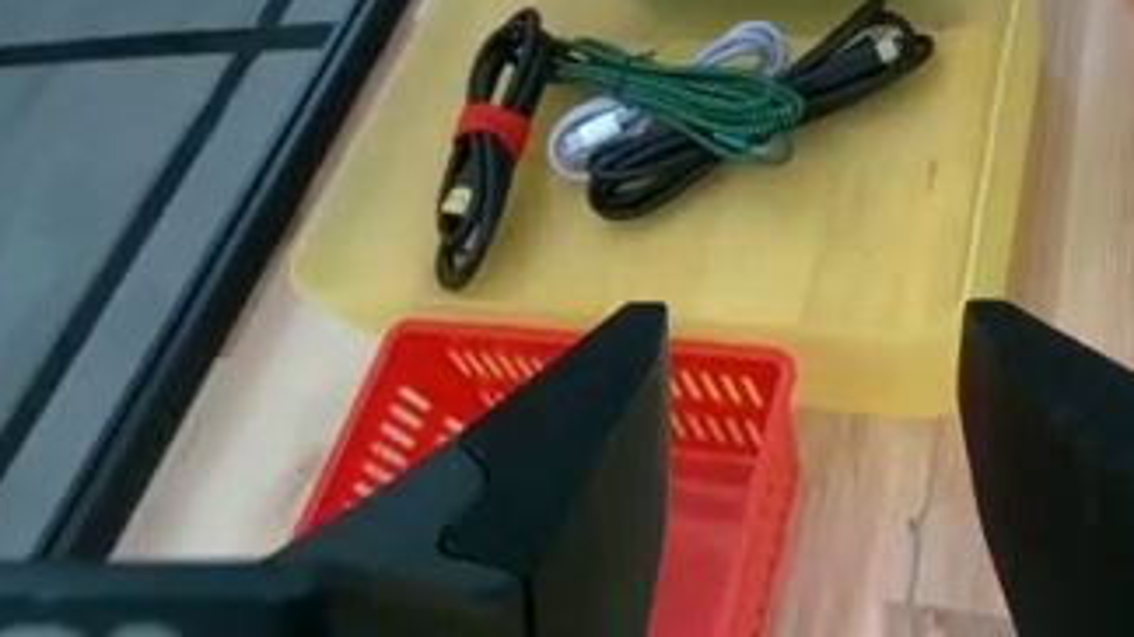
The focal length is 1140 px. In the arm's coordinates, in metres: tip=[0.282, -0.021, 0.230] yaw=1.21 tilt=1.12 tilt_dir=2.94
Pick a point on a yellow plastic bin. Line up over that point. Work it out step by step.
Yellow plastic bin: at (827, 253)
Going straight down, the gripper lands: below the image
Gap right in the image ~ -0.048 m
Gap up in the image ~ 0.195 m
Image right, in the arm's axes = (cos(yaw), sin(yaw)) = (cos(1.21), sin(1.21)) = (0.353, 0.936)
Image up, in the arm's axes = (-sin(yaw), cos(yaw)) = (-0.936, 0.353)
Move = gap right * image right + gap up * image up = -0.048 * (0.353, 0.936) + 0.195 * (-0.936, 0.353) = (-0.199, 0.024) m
Goal = tip + move = (0.282, -0.021) + (-0.199, 0.024) = (0.083, 0.003) m
Distance to move = sqrt((-0.199)**2 + 0.024**2) = 0.200 m
Lined up already (within 0.02 m)? 0.200 >= 0.02, so no
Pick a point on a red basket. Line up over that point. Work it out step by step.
Red basket: at (453, 369)
Going straight down, the gripper lands: below the image
Gap right in the image ~ -0.177 m
Gap up in the image ~ 0.152 m
Image right, in the arm's axes = (cos(yaw), sin(yaw)) = (cos(1.21), sin(1.21)) = (0.353, 0.936)
Image up, in the arm's axes = (-sin(yaw), cos(yaw)) = (-0.936, 0.353)
Move = gap right * image right + gap up * image up = -0.177 * (0.353, 0.936) + 0.152 * (-0.936, 0.353) = (-0.205, -0.112) m
Goal = tip + move = (0.282, -0.021) + (-0.205, -0.112) = (0.077, -0.133) m
Distance to move = sqrt((-0.205)**2 + (-0.112)**2) = 0.234 m
Lined up already (within 0.02 m)? 0.234 >= 0.02, so no
